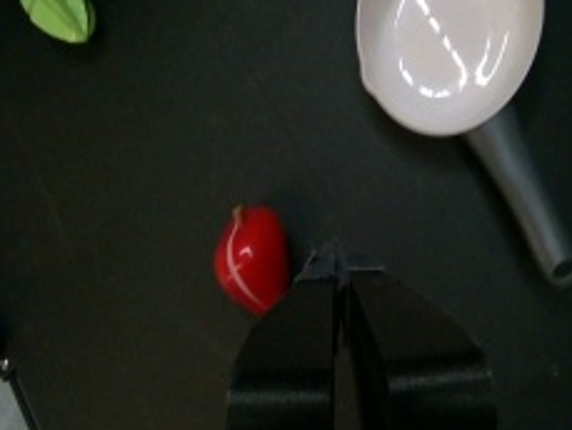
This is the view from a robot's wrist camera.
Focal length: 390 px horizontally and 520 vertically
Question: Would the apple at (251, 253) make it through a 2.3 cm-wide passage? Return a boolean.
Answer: False

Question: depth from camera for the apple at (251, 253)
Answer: 10.6 in.

